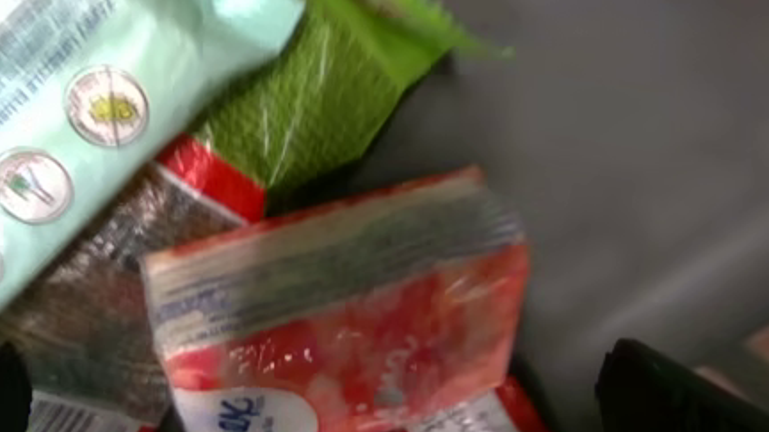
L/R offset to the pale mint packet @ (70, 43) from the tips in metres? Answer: 0.038 metres to the left
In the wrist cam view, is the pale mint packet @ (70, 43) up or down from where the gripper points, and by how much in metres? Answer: 0.050 metres up
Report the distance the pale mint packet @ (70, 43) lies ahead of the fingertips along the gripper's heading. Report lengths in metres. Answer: around 0.019 metres
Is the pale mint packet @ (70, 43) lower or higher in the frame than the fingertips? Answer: higher
